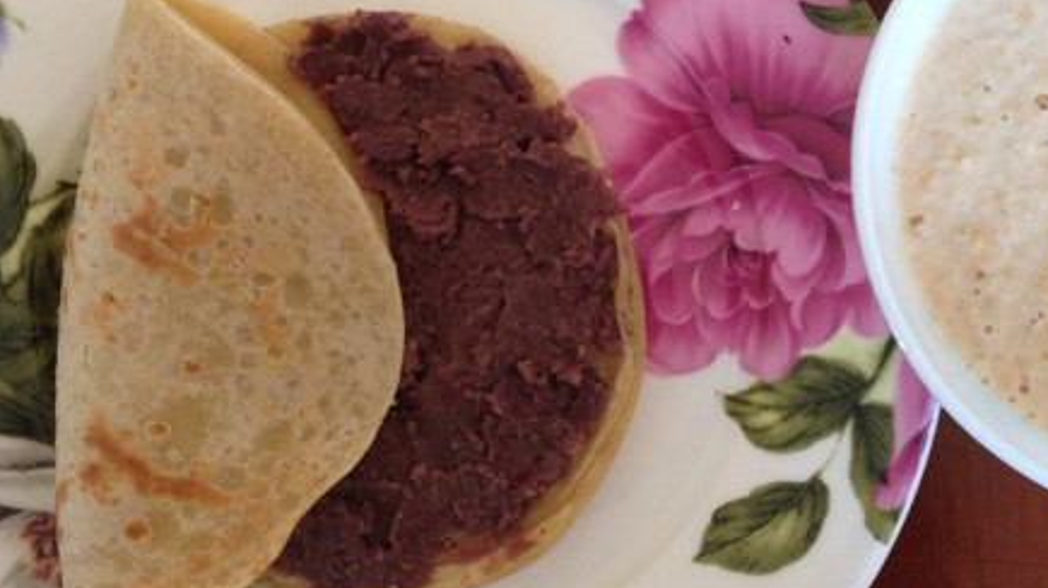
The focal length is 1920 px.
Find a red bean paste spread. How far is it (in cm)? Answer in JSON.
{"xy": [461, 302], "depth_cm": 41.3}
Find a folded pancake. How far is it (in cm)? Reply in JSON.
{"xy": [210, 326], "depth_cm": 40.0}
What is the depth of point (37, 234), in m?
0.411
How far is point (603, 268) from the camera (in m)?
0.418
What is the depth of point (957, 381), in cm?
37.3
